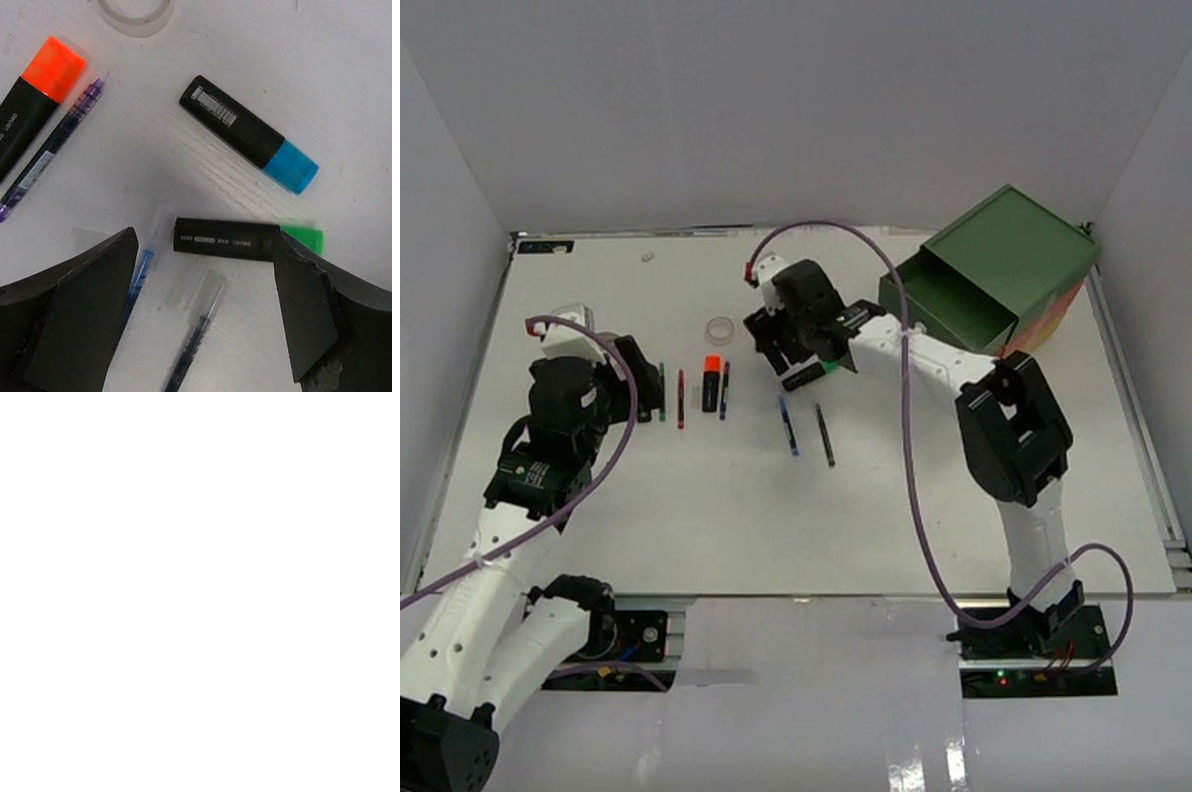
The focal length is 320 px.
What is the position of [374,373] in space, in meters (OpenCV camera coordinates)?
(0.034, 0.034, 0.058)

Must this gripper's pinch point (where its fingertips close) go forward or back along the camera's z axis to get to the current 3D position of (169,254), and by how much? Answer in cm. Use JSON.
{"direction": "forward", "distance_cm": 8.1}

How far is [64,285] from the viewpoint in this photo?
0.274ft

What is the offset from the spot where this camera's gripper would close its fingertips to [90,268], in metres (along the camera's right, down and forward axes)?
(-0.035, 0.003, -0.051)

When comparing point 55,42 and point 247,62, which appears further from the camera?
point 247,62

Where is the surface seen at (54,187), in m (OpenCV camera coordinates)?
(-0.096, -0.006, 0.223)

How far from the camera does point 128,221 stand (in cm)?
22.7

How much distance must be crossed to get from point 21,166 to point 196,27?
150 mm

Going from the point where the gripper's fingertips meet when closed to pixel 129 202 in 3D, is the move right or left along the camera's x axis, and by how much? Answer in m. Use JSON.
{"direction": "left", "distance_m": 0.049}

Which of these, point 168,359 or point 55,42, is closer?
point 55,42

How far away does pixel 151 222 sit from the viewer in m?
0.228

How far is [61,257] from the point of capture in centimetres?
22.7

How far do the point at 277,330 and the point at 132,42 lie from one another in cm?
23.2

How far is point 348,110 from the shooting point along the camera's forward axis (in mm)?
228

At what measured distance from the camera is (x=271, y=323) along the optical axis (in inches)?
9.42

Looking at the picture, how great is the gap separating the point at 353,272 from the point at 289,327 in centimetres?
15.3

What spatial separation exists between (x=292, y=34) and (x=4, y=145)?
0.205 metres

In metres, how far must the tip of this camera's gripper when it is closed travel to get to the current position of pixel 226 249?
0.073

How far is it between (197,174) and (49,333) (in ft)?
0.534

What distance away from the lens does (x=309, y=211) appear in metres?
0.233

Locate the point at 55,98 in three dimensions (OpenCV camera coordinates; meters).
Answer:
(-0.088, -0.061, 0.206)

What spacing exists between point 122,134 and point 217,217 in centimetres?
8.7

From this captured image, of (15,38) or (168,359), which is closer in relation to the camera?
(15,38)

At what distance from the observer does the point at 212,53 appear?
0.220m

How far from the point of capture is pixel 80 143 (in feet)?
0.726
